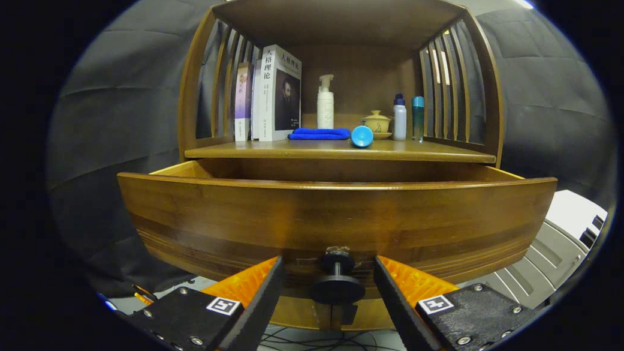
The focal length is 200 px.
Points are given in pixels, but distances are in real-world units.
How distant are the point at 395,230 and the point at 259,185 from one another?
10.4 centimetres

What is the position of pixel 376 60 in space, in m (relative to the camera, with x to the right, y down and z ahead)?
(0.193, -0.410, 0.487)

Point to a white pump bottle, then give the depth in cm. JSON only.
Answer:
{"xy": [325, 104], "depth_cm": 45.8}

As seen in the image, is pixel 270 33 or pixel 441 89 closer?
pixel 441 89

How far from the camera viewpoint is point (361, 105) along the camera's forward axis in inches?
21.24

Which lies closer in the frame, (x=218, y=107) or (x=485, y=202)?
(x=485, y=202)

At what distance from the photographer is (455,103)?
31.6 cm

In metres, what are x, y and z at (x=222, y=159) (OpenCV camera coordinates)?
(-0.177, -0.036, 0.357)

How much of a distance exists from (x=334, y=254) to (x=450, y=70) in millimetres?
480

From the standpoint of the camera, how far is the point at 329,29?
38.7cm

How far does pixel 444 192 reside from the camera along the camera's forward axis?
11.6 centimetres

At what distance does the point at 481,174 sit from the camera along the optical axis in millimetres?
224

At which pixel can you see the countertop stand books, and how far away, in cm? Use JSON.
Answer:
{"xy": [271, 95], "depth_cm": 37.7}

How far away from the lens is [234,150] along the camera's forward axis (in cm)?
27.5

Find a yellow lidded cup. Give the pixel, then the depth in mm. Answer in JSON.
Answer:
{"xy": [377, 123], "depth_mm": 429}

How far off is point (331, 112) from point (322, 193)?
39.3 centimetres

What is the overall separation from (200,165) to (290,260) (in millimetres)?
258

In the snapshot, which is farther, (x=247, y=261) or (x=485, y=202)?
(x=247, y=261)

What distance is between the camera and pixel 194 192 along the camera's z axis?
143 mm

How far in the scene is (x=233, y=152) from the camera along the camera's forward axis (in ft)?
0.894

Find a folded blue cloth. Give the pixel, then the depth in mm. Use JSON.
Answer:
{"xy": [319, 133], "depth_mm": 433}
